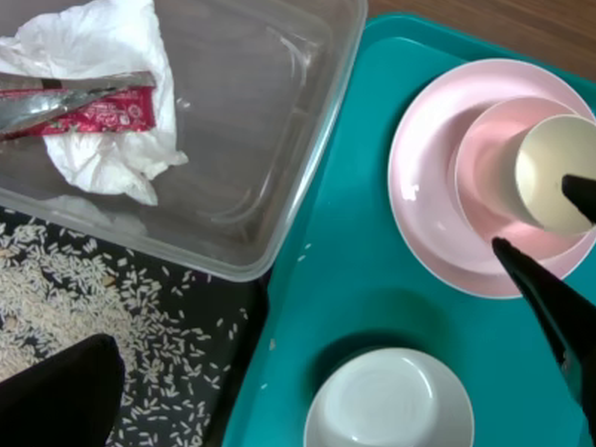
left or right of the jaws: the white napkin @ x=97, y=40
Left
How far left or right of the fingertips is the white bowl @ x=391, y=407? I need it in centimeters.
2.8 cm right
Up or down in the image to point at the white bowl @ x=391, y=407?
Down
